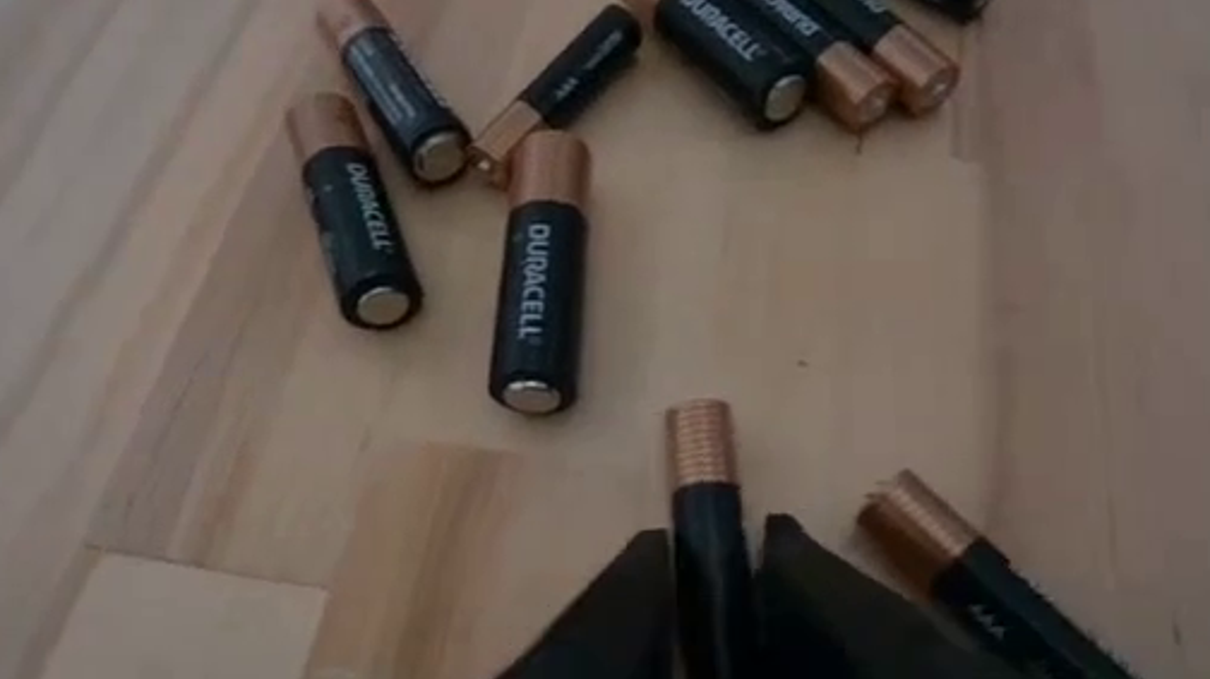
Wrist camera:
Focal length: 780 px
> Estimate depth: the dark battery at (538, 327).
10.7 cm.
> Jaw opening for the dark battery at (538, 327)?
1.2 cm.
